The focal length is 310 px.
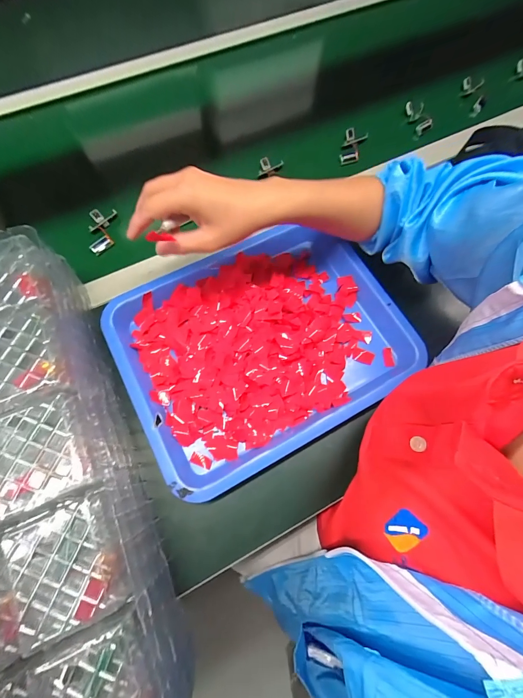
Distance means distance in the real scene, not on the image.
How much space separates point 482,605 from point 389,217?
1.084ft

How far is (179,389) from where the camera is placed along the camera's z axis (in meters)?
0.37

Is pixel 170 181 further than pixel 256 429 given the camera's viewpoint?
No

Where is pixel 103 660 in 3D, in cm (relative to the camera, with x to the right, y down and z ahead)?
(-10.8, 21.2, 21.4)

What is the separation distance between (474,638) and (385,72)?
1.01 metres

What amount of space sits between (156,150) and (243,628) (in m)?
1.76

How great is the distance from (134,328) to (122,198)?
115.5cm

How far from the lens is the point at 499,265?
258 millimetres

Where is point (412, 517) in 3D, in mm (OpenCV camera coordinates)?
(99, 111, 207)

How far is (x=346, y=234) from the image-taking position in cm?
36.2

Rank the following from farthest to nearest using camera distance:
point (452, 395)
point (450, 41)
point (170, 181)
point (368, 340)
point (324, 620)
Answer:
1. point (450, 41)
2. point (368, 340)
3. point (324, 620)
4. point (170, 181)
5. point (452, 395)

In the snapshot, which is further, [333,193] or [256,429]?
[256,429]

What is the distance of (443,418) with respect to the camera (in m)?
0.23

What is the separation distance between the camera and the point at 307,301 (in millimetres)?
425

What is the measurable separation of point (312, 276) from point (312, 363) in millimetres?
127

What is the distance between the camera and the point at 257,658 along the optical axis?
90.4 cm

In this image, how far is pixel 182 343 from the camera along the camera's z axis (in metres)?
0.40

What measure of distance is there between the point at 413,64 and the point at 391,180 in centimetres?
68.6

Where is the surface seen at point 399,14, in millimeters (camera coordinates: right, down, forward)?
(322, -778, 731)

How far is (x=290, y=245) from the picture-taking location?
1.476ft

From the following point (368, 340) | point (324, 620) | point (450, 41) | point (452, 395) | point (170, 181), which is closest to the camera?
point (452, 395)

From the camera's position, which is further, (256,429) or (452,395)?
(256,429)

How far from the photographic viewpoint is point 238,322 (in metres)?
0.39
